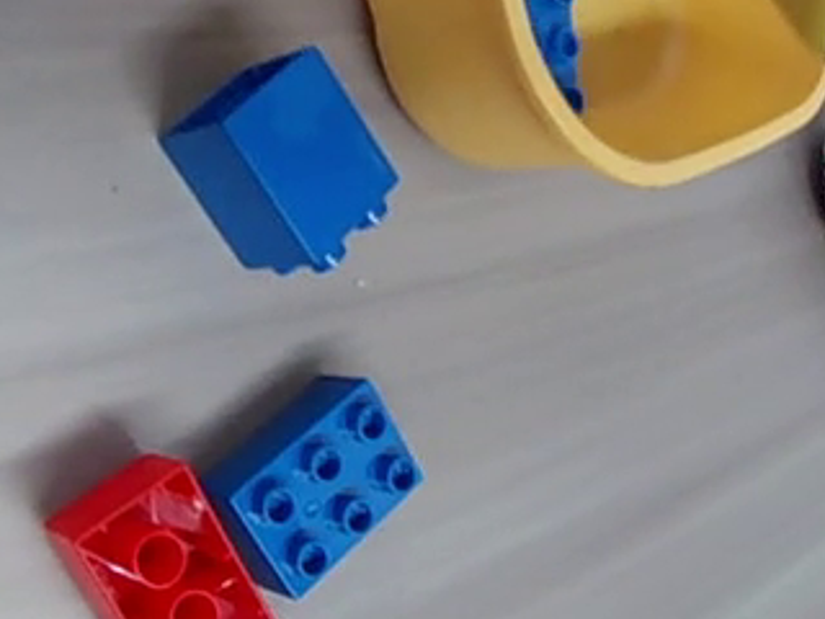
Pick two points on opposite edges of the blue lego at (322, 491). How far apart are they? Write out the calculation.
Actual size ≈ 3.6 cm
Edges: (265, 423), (363, 539)
Size in pixels = √((363 − 265)² + (539 − 423)²) = 152 px
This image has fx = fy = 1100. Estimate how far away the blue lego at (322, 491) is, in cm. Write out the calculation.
Depth = focal length × actual size ÷ size in pixels = 1100 × 3.6 ÷ 152 = 26.1 cm
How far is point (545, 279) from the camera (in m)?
0.331
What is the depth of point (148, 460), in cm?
22.3
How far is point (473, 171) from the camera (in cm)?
31.6
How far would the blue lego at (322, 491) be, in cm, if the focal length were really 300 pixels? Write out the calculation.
Depth = focal length × actual size ÷ size in pixels = 300 × 3.6 ÷ 152 = 7.1 cm
